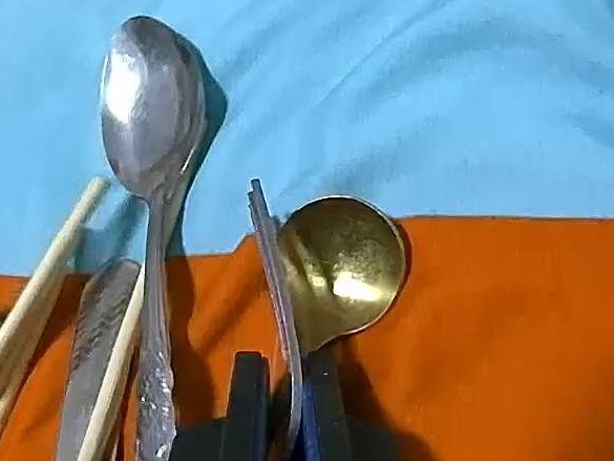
How far back from the lens is the gold spoon? No need to be exact. Answer in a sentence. -> The gold spoon is at a depth of 0.13m.
Is the width of the gold spoon above 0.06m? -> nope
